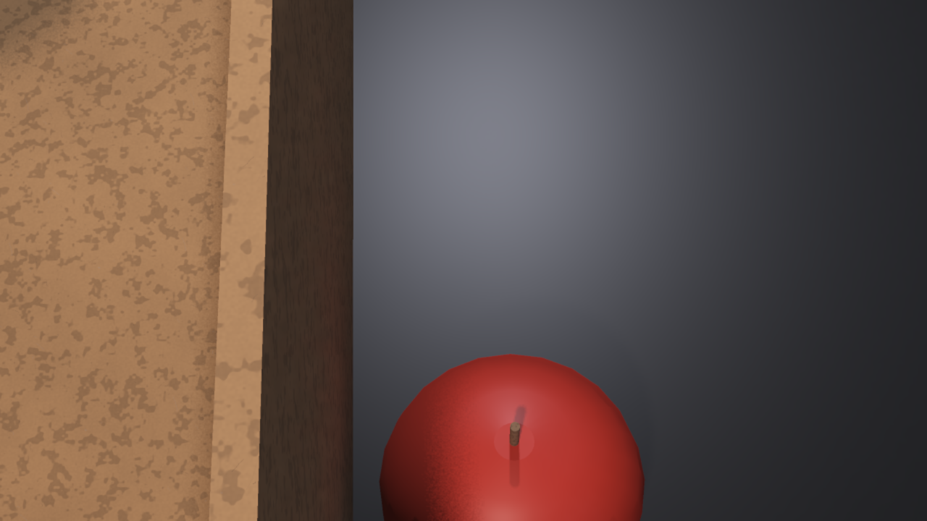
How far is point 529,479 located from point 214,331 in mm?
133

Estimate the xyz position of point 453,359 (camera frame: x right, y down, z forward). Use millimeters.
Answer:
(-3, 30, 502)

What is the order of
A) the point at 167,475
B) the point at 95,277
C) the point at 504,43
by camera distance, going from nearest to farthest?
1. the point at 167,475
2. the point at 95,277
3. the point at 504,43

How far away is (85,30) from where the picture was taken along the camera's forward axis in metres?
0.56

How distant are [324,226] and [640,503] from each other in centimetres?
11.5

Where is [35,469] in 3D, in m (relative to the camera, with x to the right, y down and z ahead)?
(-0.126, 0.062, 0.483)

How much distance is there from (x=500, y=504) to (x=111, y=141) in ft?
0.66

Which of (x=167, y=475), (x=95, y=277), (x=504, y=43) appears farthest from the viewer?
(x=504, y=43)

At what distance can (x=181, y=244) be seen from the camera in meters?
0.52

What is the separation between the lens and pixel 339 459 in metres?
0.43

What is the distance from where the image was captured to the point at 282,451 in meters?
0.29

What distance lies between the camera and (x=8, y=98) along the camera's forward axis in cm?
54.4

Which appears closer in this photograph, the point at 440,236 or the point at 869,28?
the point at 440,236

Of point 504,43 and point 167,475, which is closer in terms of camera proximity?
point 167,475

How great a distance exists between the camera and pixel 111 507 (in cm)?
47.7

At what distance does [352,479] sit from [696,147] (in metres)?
0.16

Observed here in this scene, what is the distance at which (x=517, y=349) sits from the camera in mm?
503

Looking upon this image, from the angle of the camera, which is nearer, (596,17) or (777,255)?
(777,255)

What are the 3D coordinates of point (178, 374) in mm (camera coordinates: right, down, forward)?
(-86, 35, 497)

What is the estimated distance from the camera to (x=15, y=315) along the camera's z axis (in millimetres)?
506

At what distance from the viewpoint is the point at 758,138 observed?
1.766 ft

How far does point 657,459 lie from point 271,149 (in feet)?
0.77

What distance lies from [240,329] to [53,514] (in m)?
0.24
